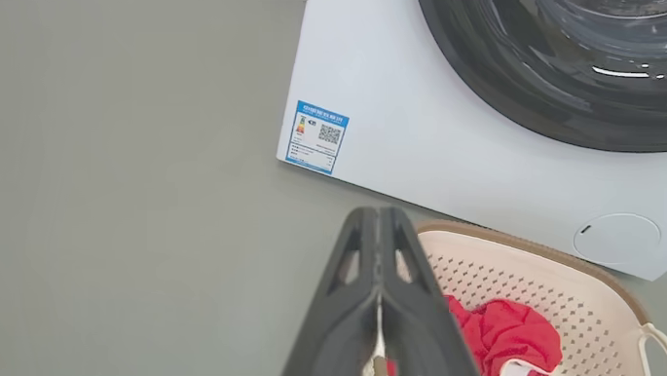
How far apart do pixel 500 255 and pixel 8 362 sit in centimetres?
52.0

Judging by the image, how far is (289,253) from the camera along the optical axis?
0.638 m

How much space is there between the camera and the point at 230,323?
569 millimetres

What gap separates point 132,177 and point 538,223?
0.574 m

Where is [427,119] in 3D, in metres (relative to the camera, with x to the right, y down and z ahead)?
(0.118, -0.087, 0.585)

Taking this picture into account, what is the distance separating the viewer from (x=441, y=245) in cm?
53.4

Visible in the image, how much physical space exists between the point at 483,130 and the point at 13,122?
0.640 meters

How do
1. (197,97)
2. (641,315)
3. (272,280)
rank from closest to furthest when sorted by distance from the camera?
1. (641,315)
2. (272,280)
3. (197,97)

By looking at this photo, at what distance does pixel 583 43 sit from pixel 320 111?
0.326m

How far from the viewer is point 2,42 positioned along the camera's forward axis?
777 mm

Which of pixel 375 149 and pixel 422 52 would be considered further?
pixel 375 149

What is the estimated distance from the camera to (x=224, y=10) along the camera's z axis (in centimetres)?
94.9

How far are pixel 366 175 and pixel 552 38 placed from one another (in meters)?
0.320

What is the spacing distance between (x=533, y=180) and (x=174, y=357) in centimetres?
48.1

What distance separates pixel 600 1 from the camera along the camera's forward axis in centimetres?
45.0

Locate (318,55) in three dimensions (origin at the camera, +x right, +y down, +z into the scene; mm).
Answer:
(-18, -160, 560)

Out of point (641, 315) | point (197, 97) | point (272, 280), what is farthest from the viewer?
point (197, 97)

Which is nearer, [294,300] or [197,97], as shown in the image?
[294,300]

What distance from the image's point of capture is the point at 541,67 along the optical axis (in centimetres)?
47.8

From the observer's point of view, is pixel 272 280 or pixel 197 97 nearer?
pixel 272 280

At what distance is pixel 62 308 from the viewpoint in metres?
0.546

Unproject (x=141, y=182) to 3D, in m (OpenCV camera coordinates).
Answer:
(-0.258, -0.009, 0.668)

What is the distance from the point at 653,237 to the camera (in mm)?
638
